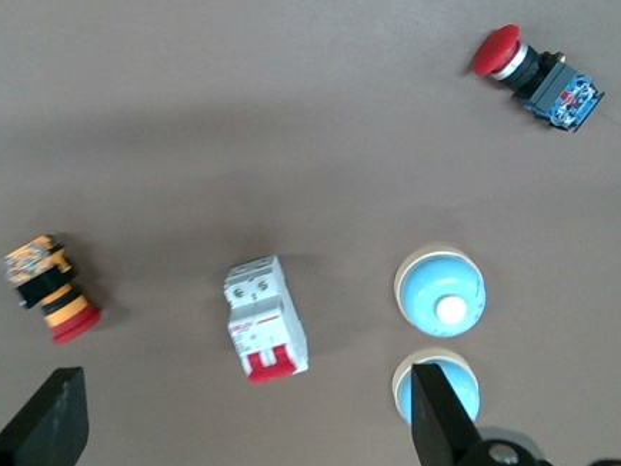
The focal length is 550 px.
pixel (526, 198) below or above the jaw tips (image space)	above
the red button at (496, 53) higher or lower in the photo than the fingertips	higher
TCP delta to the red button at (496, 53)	14.7 cm right, 11.4 cm up and 19.9 cm forward
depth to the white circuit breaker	35.7 cm
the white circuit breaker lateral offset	0.2 cm right
